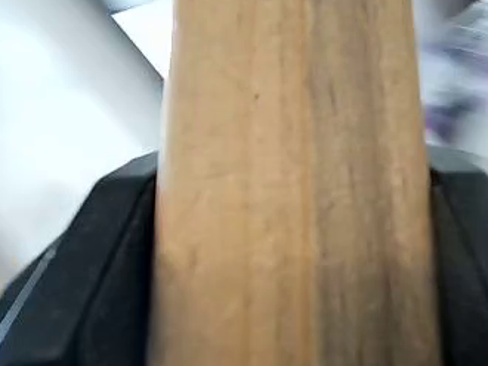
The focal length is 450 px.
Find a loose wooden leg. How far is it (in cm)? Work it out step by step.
Location: (289, 39)
Opposite edges: (166, 99), (419, 99)
Size in pixels = 419 − 166 = 253 px
Real size ≈ 4.2 cm
Depth = focal length × real size / size in pixels = 450 × 4.2 / 253 = 7.5 cm
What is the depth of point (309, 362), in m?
0.064
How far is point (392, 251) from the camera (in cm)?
6.7
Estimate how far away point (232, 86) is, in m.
0.074
